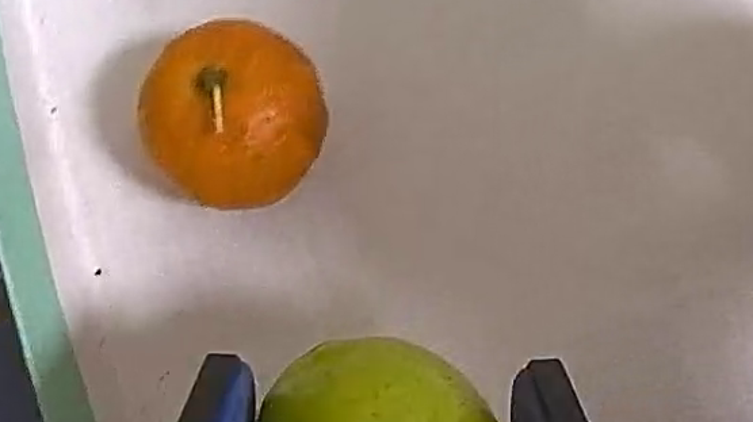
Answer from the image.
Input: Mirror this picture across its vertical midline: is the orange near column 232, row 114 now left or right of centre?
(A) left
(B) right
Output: (B)
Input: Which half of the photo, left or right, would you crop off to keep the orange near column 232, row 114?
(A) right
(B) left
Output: (A)
